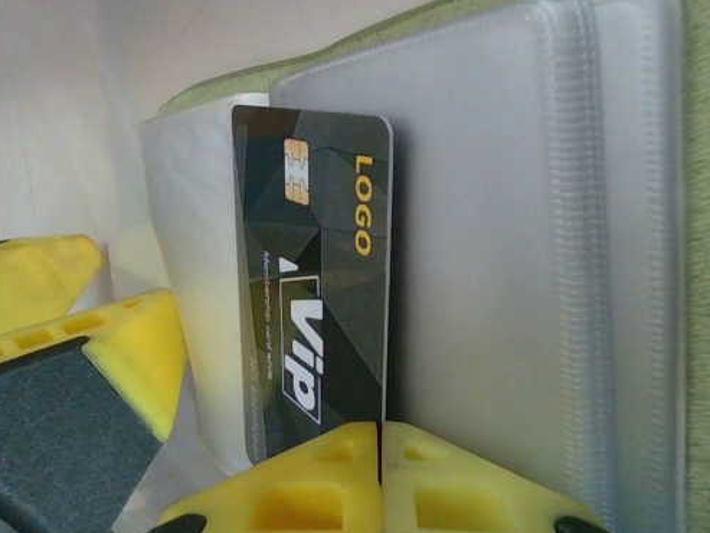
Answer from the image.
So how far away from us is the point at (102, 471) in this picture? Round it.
About 14 cm.
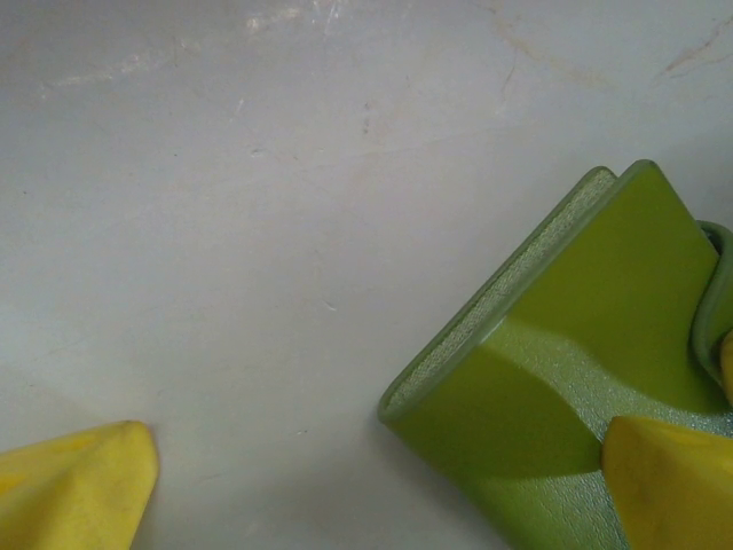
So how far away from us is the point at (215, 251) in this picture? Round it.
About 9 cm.
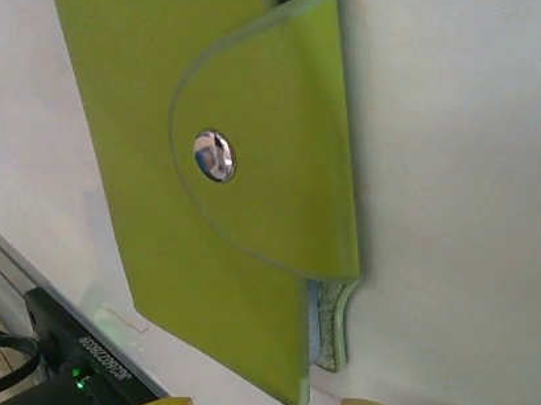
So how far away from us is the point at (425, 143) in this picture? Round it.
About 8 cm.
